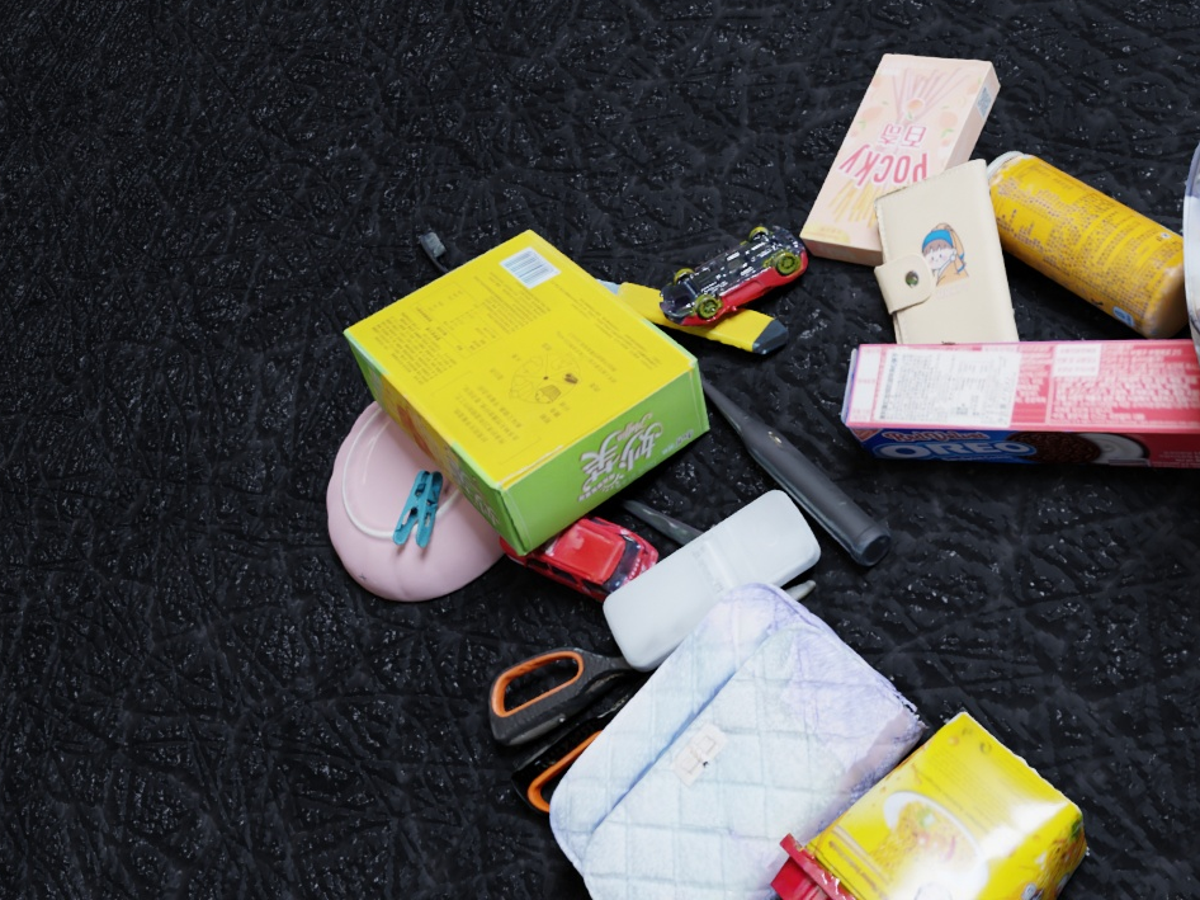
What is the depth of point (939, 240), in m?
0.71
